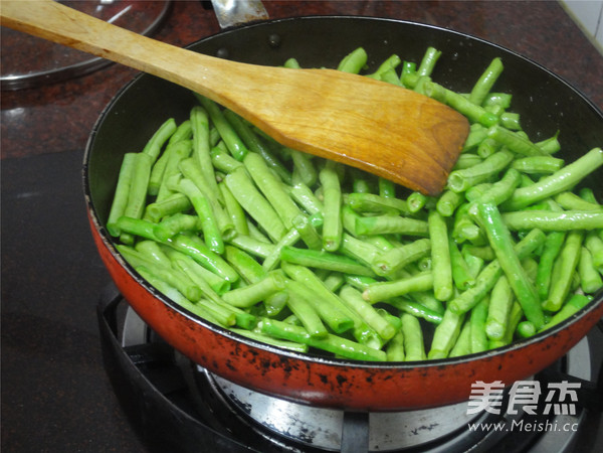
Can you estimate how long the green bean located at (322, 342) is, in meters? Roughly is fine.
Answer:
0.07m
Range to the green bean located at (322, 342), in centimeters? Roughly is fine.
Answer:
48cm
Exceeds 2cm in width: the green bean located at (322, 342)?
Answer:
nope
